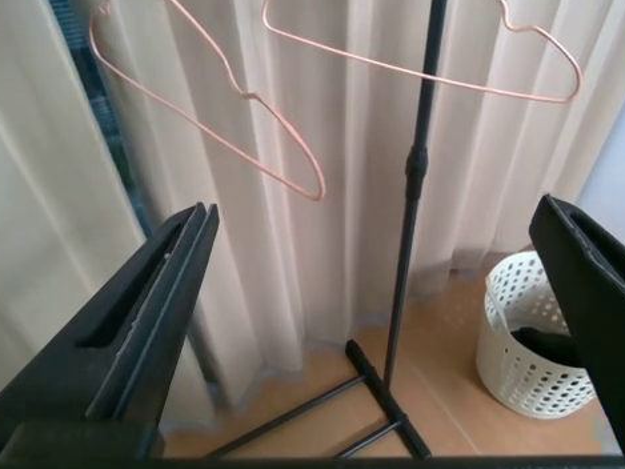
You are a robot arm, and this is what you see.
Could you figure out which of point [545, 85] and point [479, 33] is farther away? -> point [545, 85]
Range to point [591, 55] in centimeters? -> 104cm
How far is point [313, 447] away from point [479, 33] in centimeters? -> 107cm
